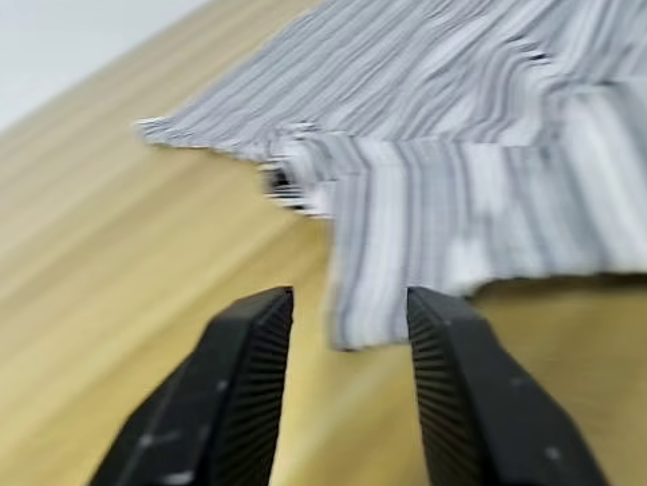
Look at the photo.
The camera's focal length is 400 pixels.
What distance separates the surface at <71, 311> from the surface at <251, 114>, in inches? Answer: 7.1 inches
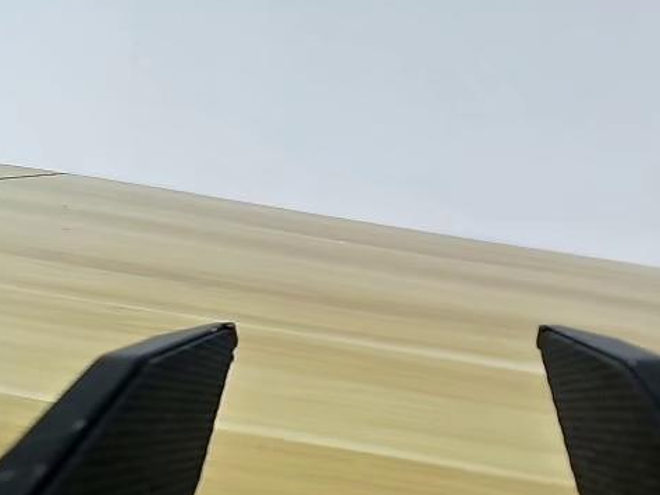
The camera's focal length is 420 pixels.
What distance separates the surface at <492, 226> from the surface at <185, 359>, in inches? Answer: 23.2 inches
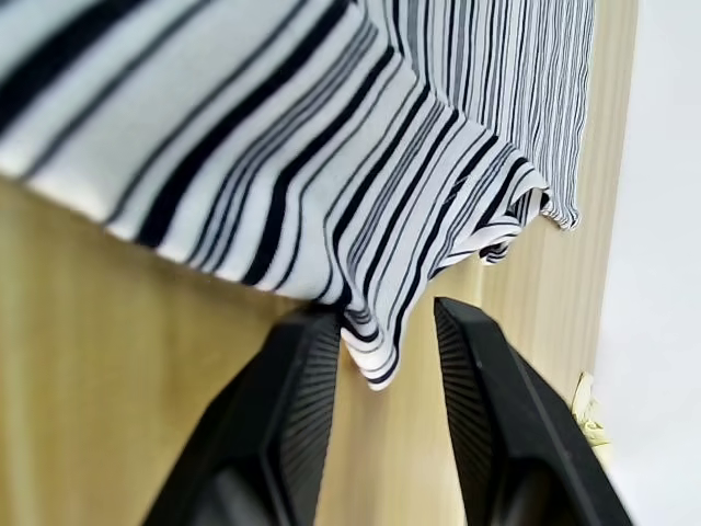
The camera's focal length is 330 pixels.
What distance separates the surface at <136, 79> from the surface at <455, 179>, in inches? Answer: 4.4 inches
